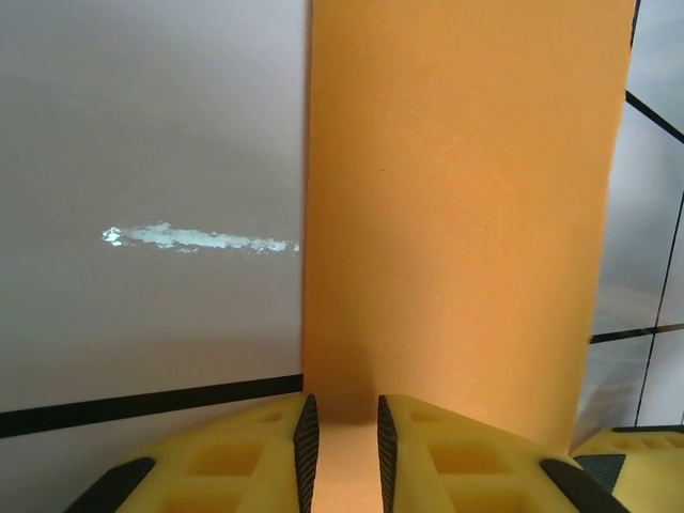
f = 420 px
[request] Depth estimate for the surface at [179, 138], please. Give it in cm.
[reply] 7.0 cm
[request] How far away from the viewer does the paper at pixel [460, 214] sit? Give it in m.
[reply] 0.115 m
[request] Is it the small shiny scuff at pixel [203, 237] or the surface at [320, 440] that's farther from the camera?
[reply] the surface at [320, 440]
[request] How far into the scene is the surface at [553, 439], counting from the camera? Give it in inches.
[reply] 6.8 in
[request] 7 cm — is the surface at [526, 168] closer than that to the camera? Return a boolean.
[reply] false
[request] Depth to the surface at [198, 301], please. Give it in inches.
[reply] 3.0 in
